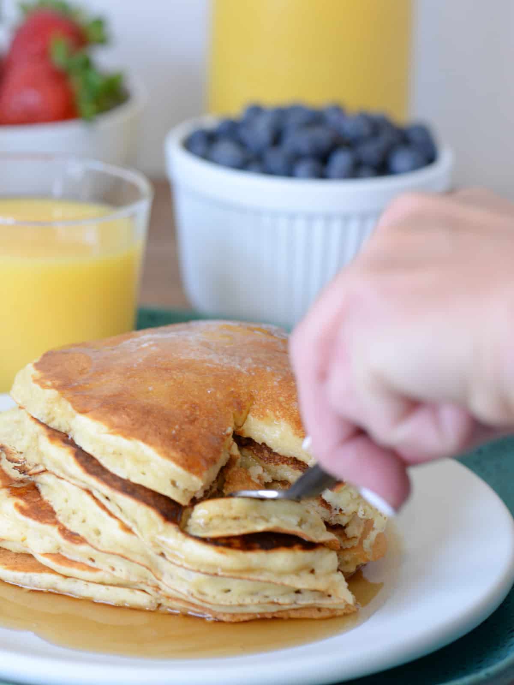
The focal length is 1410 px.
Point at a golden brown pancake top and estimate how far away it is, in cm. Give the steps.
Position in the image: (178, 385)
Edge pixels: (34, 381), (295, 389)
Span in pixels = sqrt((295 - 34)^2 + (389 - 381)^2) = 261 px
True span ≈ 7.0 cm
Distance = focal length * true span / span in pixels = 1410 * 7.0 / 261 = 37.8 cm
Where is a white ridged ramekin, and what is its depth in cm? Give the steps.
Position in the image: (273, 230)
Edge pixels: (178, 245), (447, 189)
Span in pixels = sqrt((447 - 178)^2 + (245 - 189)^2) = 275 px
True span ≈ 10.7 cm
Distance = focal length * true span / span in pixels = 1410 * 10.7 / 275 = 54.9 cm
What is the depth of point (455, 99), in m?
0.778
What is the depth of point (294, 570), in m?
0.359
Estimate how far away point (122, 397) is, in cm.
37.1
